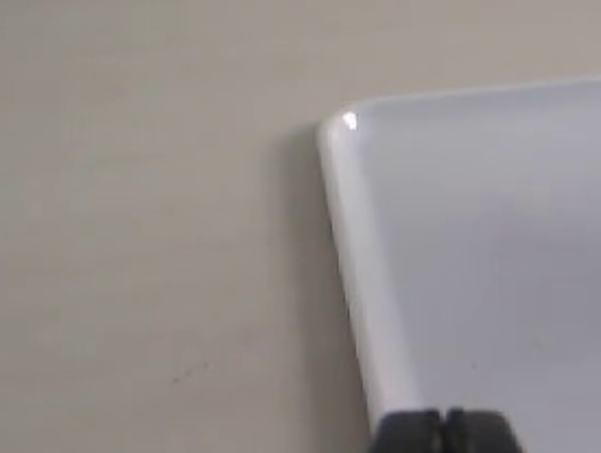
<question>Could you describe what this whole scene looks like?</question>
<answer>A shiny white tray or dish with a rounded corner and a raised rim rests on a plain beige surface. The dark tips of the gripper show at the bottom edge, and a few tiny dark specks are scattered on the surface. The picture is somewhat blurry.</answer>
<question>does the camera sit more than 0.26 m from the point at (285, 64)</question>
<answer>Yes</answer>
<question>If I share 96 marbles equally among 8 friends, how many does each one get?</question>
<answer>Each friend gets 12 marbles.</answer>
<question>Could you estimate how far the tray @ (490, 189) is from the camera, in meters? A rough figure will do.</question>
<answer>Roughly 0.46 m</answer>
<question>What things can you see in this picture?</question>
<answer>White tray or dish, beige surface, dark gripper tips</answer>
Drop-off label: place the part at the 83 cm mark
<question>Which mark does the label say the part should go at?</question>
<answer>83 cm</answer>
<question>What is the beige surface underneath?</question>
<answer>A white tray or dish</answer>
